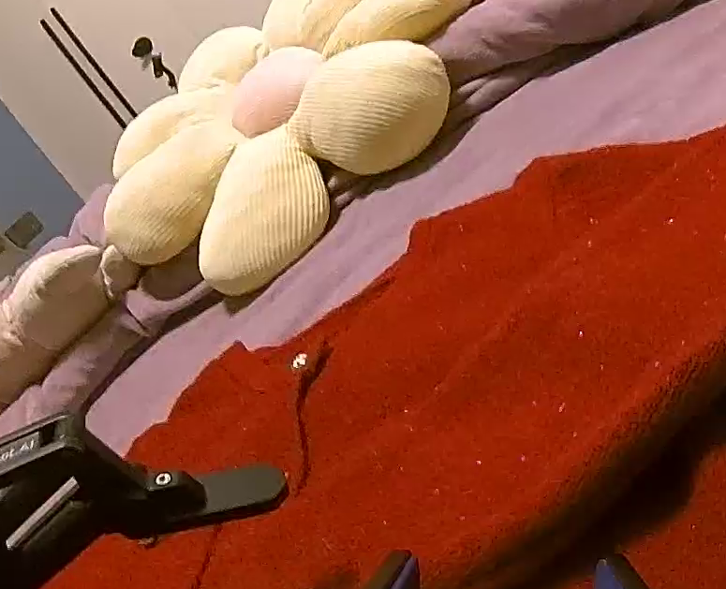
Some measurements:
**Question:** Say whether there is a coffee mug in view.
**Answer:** No, none in view

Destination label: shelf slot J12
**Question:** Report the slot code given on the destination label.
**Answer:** J12

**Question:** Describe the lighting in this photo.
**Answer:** Warm, fairly dim indoor light

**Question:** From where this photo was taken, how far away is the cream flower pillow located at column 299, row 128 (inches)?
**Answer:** 31.1

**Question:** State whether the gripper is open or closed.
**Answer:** The gripper appears to be open, with its two tips apart at the bottom edge.

